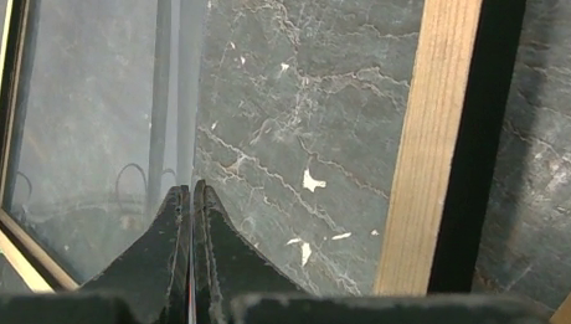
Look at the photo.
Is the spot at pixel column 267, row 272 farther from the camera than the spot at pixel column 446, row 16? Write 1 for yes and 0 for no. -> 0
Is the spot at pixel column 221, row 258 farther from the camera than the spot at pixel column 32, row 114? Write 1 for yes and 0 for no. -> 0
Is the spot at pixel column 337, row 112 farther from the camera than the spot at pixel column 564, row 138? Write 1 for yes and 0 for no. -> 1
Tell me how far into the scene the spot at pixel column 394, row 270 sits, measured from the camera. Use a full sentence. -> The scene depth at the spot at pixel column 394, row 270 is 0.145 metres.
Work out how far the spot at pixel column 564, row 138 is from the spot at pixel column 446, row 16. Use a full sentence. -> A string stretched from the spot at pixel column 564, row 138 to the spot at pixel column 446, row 16 would measure 0.039 metres.
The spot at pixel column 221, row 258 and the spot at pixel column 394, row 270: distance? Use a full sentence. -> Between the spot at pixel column 221, row 258 and the spot at pixel column 394, row 270, the distance is 0.066 metres.
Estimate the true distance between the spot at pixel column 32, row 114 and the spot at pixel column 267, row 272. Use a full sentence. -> The straight-line distance between the spot at pixel column 32, row 114 and the spot at pixel column 267, row 272 is 0.401 metres.
